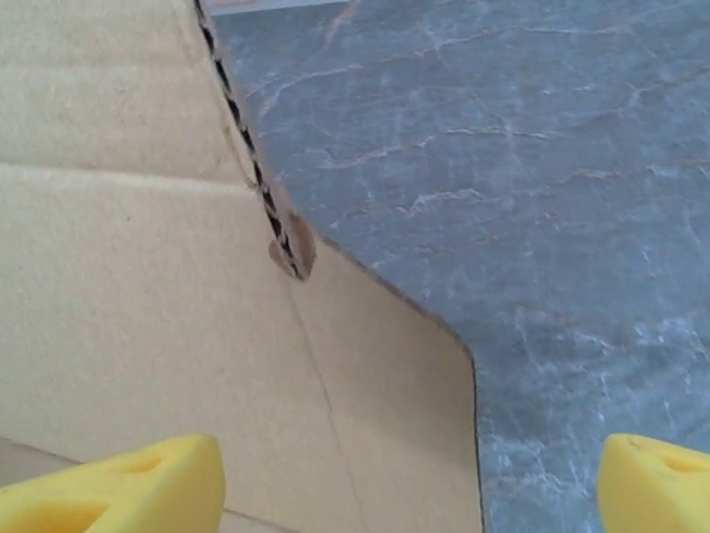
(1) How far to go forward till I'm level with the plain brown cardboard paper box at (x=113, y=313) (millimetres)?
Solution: 75 mm ahead.
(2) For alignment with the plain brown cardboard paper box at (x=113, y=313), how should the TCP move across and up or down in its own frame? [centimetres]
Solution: Move 8.6 cm to the left and 2.1 cm down.
